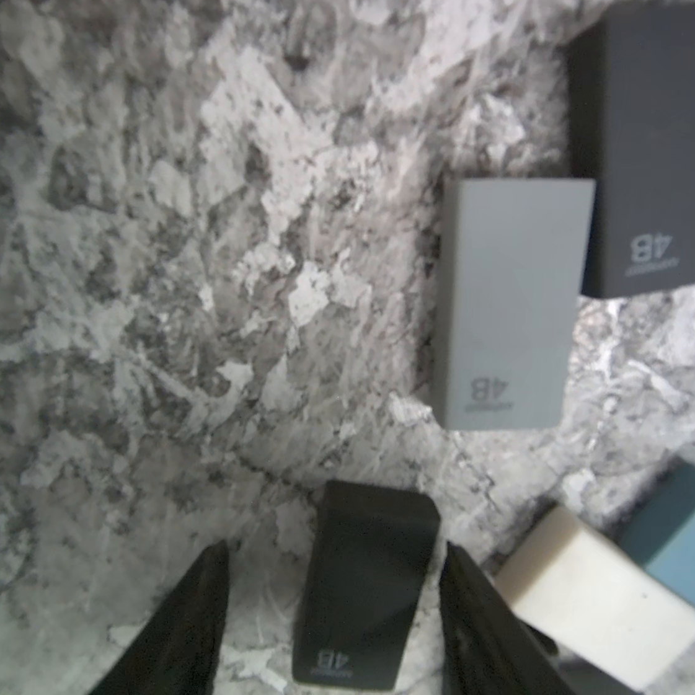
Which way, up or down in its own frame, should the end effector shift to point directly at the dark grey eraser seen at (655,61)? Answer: up
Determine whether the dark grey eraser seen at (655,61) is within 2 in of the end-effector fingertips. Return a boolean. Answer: false
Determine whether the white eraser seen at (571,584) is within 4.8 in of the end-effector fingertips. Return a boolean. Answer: true
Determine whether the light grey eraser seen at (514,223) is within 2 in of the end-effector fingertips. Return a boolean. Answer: false
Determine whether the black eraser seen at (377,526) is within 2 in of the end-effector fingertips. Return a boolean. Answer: true
